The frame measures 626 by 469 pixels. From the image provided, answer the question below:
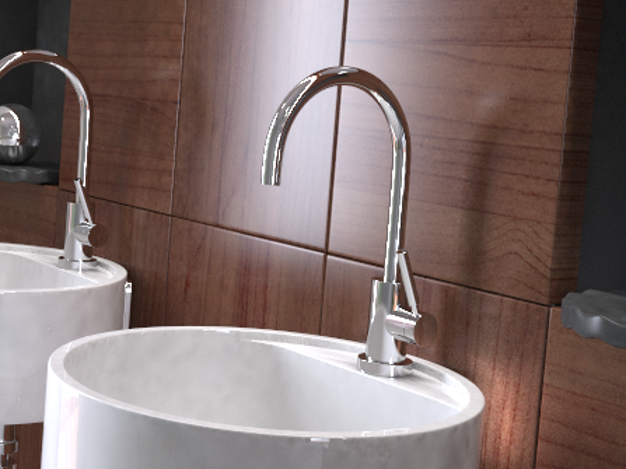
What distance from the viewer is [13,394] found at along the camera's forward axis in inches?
59.6

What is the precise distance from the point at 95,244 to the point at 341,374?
554 millimetres

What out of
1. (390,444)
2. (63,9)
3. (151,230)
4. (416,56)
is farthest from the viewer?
(63,9)

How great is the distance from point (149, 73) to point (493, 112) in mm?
625

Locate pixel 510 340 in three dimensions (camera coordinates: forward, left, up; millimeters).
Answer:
(1249, -191, -103)

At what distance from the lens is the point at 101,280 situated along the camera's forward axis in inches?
66.5

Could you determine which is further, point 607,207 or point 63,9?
point 63,9

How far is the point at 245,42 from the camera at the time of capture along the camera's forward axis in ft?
5.10

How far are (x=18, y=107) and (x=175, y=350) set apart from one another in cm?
78

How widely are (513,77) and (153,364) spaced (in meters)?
0.49

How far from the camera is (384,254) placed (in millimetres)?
1378

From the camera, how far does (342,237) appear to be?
1428 mm

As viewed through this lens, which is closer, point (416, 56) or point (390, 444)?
point (390, 444)

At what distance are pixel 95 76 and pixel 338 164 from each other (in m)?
0.55

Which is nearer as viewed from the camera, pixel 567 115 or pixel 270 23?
pixel 567 115

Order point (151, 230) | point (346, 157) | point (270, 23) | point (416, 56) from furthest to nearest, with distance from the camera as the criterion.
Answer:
point (151, 230), point (270, 23), point (346, 157), point (416, 56)

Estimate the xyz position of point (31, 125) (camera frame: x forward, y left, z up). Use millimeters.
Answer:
(1983, 457, 177)

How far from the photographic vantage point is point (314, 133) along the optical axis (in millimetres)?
1460

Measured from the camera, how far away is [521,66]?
48.4 inches

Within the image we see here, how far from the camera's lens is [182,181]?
1662mm

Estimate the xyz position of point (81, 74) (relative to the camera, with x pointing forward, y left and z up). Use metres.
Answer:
(1.73, 0.33, 0.23)

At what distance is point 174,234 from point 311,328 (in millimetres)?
299

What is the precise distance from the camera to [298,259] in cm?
148
